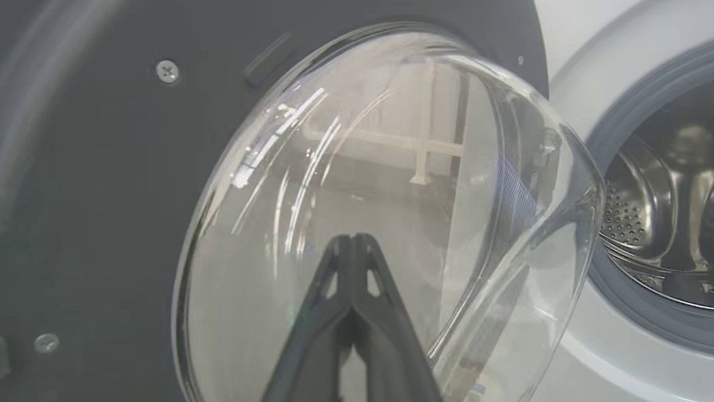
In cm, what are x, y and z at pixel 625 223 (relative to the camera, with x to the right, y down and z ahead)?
(29.8, 2.5, 43.0)

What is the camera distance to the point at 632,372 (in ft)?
1.50

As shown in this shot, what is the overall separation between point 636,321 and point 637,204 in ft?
0.44

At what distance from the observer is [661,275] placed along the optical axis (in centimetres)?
42.7

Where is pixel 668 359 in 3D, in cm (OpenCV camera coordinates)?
(34.8, 17.7, 43.5)

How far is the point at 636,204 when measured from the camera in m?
0.42

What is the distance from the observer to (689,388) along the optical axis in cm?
43.1

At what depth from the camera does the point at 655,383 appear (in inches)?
17.57

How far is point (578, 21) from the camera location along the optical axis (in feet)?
1.13

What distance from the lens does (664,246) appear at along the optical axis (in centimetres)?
42.2

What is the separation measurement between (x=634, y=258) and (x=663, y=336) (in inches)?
3.63

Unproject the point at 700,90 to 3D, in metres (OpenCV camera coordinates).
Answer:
(0.316, -0.101, 0.343)

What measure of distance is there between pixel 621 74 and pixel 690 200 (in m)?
0.16

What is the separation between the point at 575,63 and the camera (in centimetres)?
36.3

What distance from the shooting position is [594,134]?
38.0 cm

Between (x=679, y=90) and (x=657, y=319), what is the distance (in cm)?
25.1

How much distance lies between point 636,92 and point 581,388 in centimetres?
35.7

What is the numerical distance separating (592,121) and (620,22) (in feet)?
0.30
